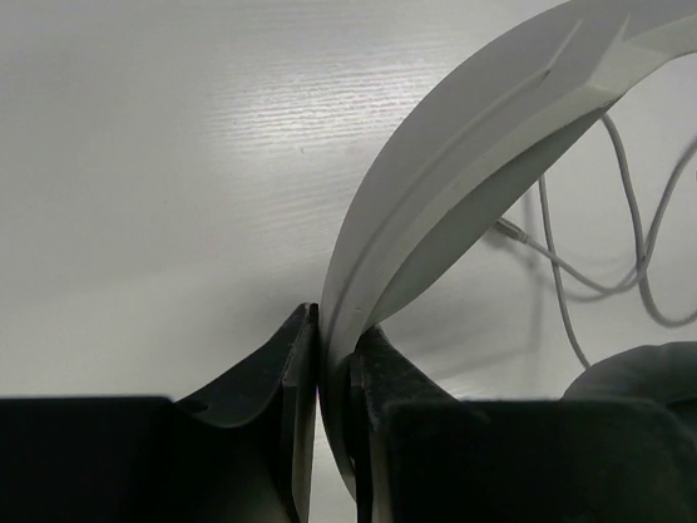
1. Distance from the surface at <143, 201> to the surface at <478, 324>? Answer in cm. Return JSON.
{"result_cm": 22.0}
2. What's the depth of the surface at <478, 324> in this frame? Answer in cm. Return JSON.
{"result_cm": 32.4}
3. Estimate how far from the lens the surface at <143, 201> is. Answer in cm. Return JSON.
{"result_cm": 27.2}
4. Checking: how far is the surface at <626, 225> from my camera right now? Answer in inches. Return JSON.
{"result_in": 14.0}
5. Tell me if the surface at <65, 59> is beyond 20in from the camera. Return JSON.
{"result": false}
